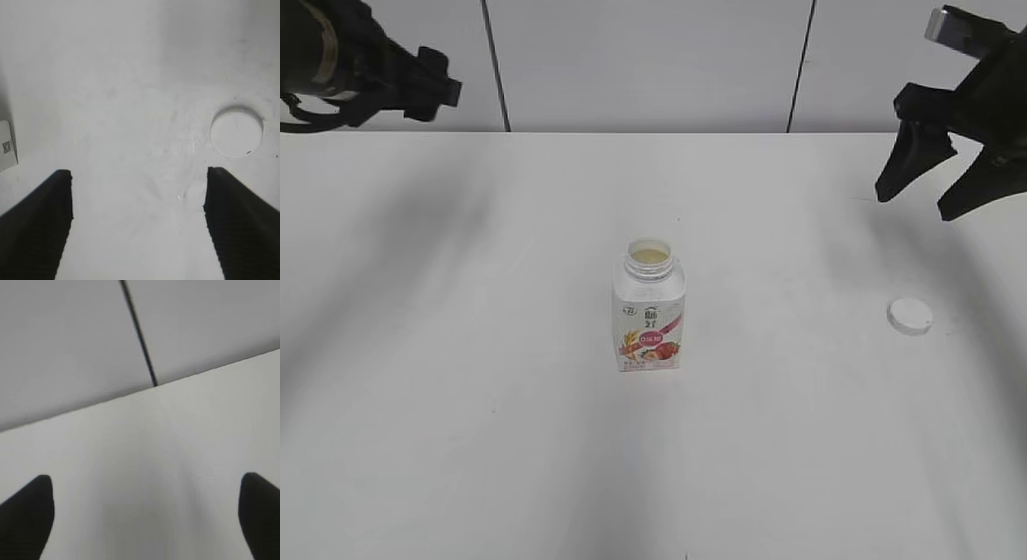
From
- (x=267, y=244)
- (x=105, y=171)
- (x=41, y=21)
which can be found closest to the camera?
(x=267, y=244)

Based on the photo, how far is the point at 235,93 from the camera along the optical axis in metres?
0.228

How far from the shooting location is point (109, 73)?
26.0 cm

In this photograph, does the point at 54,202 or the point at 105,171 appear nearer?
the point at 54,202

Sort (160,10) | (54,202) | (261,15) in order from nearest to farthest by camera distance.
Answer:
(54,202), (261,15), (160,10)

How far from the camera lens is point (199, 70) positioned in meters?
0.232

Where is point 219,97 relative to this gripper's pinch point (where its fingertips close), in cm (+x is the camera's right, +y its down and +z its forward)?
(6.5, -5.6, 11.1)

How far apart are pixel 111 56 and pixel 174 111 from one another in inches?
2.94

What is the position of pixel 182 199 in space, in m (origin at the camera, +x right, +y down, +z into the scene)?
(0.040, 0.057, 0.276)

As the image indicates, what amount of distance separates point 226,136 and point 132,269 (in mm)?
190

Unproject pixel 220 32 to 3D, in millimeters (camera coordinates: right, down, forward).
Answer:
(62, -82, 217)

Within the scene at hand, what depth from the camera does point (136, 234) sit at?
309mm

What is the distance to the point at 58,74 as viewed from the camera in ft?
0.917

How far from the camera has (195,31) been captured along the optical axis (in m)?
0.223

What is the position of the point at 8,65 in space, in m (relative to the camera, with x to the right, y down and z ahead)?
(-0.136, -0.078, 0.297)

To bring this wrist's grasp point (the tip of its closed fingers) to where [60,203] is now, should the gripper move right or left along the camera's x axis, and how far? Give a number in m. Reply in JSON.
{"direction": "left", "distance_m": 0.029}

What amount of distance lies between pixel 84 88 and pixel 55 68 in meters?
0.035

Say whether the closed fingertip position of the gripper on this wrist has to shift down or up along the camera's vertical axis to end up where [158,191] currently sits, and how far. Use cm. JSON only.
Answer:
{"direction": "down", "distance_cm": 3.0}

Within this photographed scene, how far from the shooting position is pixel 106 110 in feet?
0.898

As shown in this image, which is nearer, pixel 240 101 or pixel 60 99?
pixel 240 101

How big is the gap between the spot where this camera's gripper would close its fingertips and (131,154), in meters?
0.158

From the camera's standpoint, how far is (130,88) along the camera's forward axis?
25.8 cm

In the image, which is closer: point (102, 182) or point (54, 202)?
point (54, 202)

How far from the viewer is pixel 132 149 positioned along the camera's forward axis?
278 mm

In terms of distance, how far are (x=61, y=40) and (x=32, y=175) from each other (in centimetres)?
16.0

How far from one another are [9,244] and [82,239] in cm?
28.8

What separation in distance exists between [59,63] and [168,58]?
0.357ft
